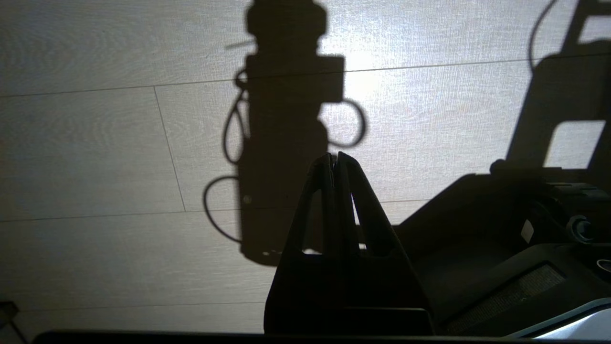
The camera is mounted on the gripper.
Which of pixel x=464, y=314 and pixel x=575, y=123 is at the greater distance from the camera? -> Pixel x=575, y=123 is the farther one.
Depth to pixel x=558, y=37, please. Use metres. -> Estimated at 0.389 m.
Give me the range from the camera to pixel x=134, y=75. Use metres. -> About 0.422 m.
